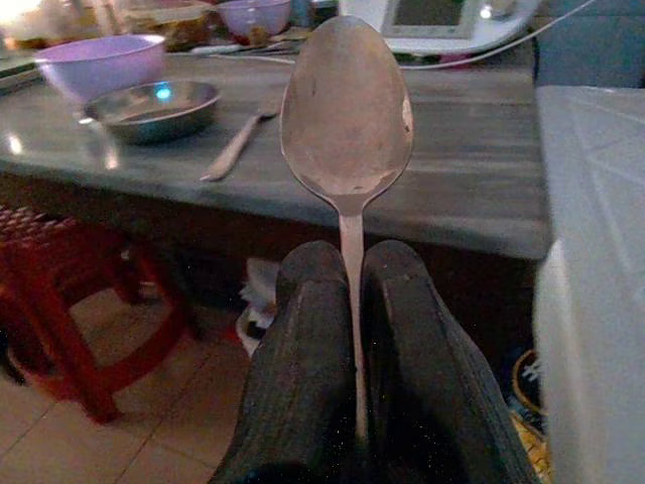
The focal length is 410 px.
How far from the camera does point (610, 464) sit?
134 mm

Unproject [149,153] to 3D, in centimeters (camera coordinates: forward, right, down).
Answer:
(38.2, -16.1, -7.7)

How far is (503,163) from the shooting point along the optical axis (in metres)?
0.317

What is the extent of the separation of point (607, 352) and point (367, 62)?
152 millimetres

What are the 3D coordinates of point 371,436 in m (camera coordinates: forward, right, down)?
(0.074, 0.009, 0.036)

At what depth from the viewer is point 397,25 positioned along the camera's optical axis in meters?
0.572

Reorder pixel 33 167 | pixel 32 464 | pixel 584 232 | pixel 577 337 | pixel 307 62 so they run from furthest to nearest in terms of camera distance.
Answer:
1. pixel 32 464
2. pixel 33 167
3. pixel 584 232
4. pixel 577 337
5. pixel 307 62

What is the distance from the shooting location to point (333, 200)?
12.3 centimetres

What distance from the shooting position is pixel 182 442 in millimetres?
887

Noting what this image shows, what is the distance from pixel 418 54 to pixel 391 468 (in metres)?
0.591

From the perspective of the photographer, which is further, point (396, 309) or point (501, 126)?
point (501, 126)

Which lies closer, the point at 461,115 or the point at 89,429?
the point at 461,115

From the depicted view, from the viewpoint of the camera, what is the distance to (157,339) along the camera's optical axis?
0.946 metres

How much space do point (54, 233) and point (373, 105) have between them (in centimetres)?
80.2

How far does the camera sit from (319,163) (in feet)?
0.413

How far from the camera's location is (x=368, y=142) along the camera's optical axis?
124 mm

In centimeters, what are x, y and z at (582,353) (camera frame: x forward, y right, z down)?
(16.9, 10.8, 4.9)

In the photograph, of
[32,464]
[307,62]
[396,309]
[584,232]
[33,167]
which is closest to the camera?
[396,309]

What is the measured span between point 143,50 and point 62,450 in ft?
2.898

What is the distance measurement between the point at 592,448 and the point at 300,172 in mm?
135

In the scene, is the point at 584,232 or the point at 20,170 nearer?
the point at 584,232

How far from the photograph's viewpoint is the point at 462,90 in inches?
18.55

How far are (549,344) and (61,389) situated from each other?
1.041 meters
